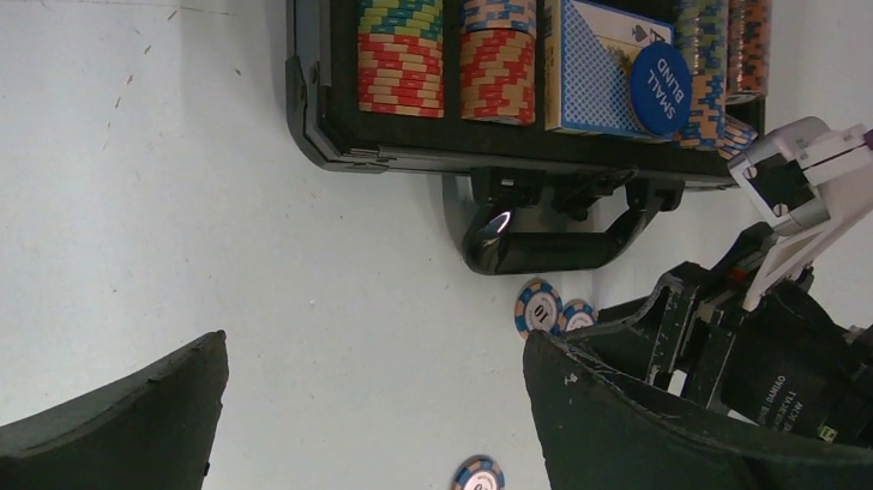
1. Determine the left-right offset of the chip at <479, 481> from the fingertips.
Right: 6.3 cm.
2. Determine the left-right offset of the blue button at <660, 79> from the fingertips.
Right: 15.2 cm.
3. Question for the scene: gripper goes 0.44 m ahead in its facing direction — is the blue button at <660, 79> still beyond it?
No.
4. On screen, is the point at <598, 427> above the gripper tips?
No.
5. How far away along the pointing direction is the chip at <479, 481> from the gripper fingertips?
Approximately 2.7 cm.
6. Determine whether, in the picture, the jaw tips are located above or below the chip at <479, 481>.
Above.
